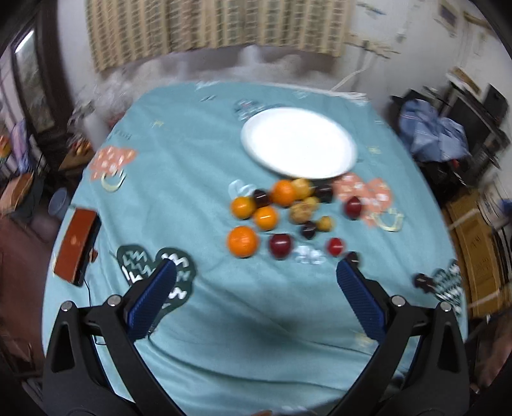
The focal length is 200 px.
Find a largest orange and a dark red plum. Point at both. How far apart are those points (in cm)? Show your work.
Largest orange: at (242, 241), depth ≈ 27.2 cm
Dark red plum: at (279, 244), depth ≈ 27.4 cm
Difference in the image plane ≈ 5.3 cm
Depth difference = 27.4 - 27.2 = 0.2 cm
Distance = √(difference in the image plane² + depth difference²) = √(5.3² + 0.2²) = 5.3 cm
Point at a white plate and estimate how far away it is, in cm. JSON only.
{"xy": [298, 143], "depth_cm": 44.0}
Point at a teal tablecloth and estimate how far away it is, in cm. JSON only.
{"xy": [178, 191], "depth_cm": 34.9}
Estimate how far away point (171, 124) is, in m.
0.465
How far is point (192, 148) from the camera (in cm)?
41.4
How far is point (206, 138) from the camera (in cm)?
43.8
